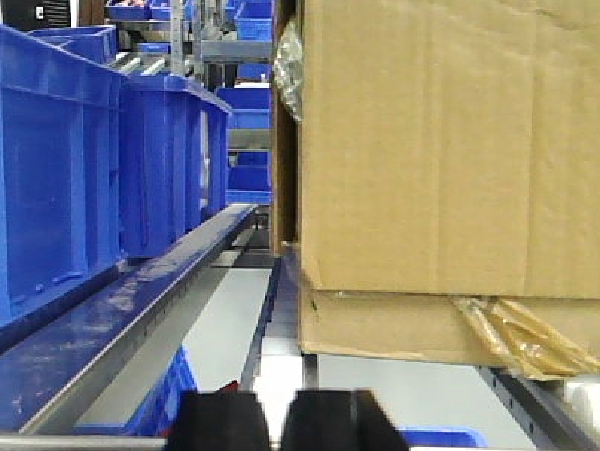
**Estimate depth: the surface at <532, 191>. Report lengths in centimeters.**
34.1

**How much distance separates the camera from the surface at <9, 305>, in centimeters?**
38.4

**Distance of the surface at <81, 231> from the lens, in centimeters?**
51.6

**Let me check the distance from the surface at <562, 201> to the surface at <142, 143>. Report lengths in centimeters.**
41.4

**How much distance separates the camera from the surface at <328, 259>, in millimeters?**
358

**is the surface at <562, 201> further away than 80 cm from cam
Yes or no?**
no

